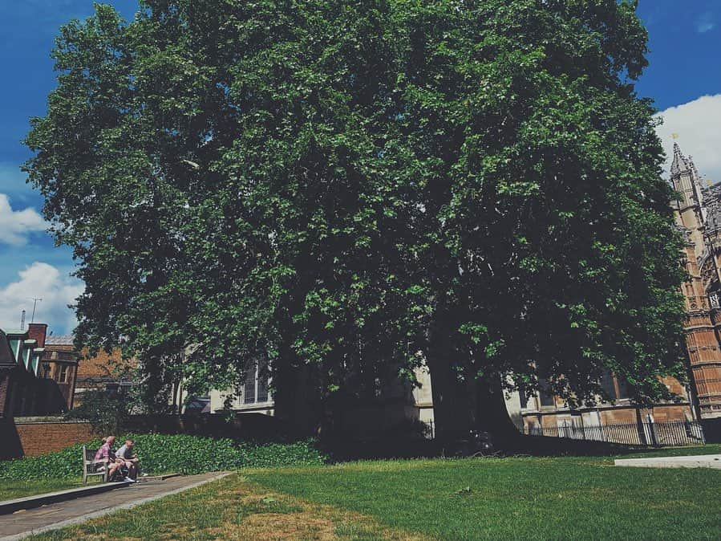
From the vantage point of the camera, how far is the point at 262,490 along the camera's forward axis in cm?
1085

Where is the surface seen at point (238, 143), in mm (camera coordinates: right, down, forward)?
(-4527, -4721, 20062)

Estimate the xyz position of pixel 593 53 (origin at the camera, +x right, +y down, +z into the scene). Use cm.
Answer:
(981, -915, 2278)

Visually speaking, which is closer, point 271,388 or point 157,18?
point 271,388

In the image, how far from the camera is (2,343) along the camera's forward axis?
97.6ft

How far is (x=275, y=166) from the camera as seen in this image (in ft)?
60.2

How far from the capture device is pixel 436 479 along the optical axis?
11969mm

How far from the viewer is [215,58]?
23.2 meters

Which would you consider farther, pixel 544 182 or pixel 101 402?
pixel 101 402

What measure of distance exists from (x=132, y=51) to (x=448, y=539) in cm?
2517

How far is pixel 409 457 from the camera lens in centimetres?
2175

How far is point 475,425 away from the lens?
2420cm

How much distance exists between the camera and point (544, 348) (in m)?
19.9

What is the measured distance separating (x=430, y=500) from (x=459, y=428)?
47.1 feet

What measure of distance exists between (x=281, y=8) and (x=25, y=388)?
30740mm

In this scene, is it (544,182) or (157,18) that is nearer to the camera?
(544,182)

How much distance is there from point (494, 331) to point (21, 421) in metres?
19.4

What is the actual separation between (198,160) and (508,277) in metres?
14.6

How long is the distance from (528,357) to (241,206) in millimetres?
11984

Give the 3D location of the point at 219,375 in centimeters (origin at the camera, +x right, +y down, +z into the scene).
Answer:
(-491, 364, 1880)

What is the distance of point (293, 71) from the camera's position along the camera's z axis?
1981cm
